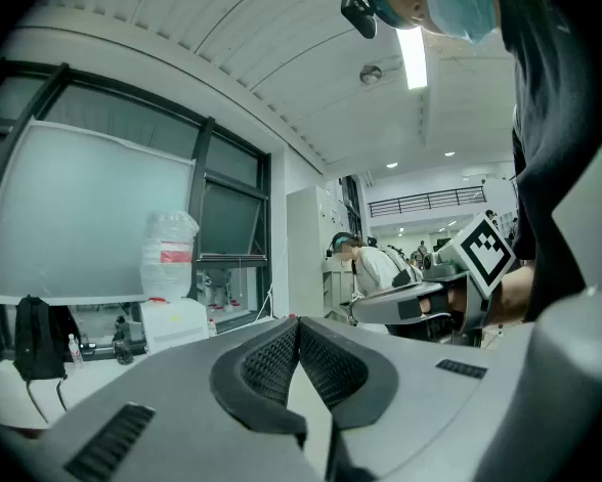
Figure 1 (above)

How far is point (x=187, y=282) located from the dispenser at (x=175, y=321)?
23 cm
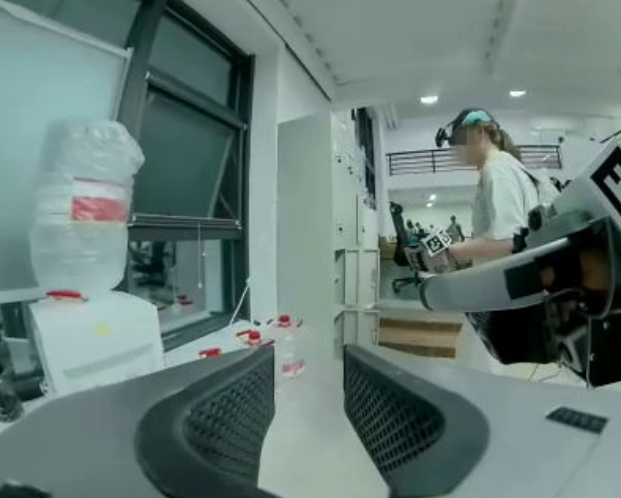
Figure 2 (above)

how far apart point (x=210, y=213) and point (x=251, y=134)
73 cm
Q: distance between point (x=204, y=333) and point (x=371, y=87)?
337 cm
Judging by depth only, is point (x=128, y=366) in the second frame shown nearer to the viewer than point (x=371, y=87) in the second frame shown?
yes
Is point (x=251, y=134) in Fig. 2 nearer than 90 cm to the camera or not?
no
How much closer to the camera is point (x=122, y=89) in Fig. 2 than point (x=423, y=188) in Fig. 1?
385 cm
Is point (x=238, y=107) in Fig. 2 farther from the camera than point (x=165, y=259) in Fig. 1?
yes
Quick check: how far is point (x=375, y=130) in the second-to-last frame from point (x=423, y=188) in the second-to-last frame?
419 cm
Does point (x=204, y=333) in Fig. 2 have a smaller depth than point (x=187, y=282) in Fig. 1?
no
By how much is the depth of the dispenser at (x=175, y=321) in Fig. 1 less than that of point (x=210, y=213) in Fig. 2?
122 cm
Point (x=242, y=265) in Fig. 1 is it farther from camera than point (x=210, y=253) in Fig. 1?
yes
